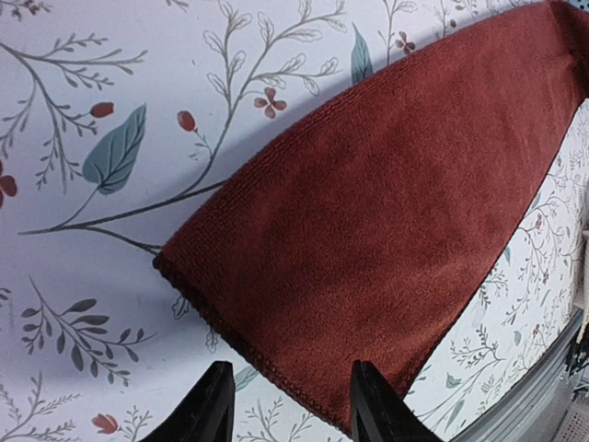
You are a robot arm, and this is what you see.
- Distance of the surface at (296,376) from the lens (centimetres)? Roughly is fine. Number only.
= 12
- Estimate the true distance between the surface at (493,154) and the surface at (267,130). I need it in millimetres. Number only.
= 154
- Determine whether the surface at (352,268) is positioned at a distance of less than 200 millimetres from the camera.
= Yes
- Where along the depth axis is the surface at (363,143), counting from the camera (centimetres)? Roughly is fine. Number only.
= 13
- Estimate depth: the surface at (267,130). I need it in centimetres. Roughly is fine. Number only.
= 12
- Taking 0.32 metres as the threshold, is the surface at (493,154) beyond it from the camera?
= No
